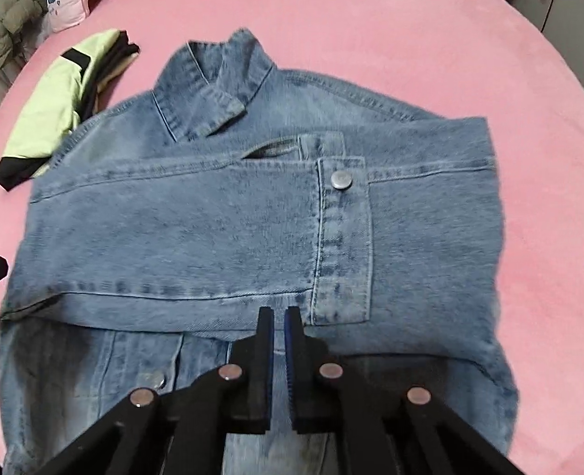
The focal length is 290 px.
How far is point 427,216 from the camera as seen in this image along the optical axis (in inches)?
7.90

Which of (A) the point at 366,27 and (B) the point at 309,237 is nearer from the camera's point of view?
(B) the point at 309,237

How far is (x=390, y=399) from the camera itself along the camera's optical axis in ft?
0.216

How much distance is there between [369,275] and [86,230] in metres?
0.287

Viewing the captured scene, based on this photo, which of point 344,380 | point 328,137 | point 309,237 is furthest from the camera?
point 328,137

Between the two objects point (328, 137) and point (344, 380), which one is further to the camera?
point (328, 137)

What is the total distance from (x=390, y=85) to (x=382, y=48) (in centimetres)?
8.2

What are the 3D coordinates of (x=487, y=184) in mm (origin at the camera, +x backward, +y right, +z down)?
(-195, 163, -44)

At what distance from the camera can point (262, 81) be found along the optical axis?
0.909ft

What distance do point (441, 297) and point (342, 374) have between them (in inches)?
5.15

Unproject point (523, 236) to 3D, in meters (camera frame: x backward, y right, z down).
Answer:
(-0.189, 0.202, -0.002)

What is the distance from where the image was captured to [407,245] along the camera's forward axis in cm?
19.6

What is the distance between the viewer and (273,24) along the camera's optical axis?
352 mm

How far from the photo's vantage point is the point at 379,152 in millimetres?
235

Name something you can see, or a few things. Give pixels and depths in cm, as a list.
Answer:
- blue denim jacket (229, 217): 23.6 cm
- pink bed (463, 58): 27.9 cm

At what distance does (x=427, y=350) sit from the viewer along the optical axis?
16.6 centimetres

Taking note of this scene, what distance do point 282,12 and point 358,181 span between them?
0.363 meters

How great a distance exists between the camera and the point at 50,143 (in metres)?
0.290
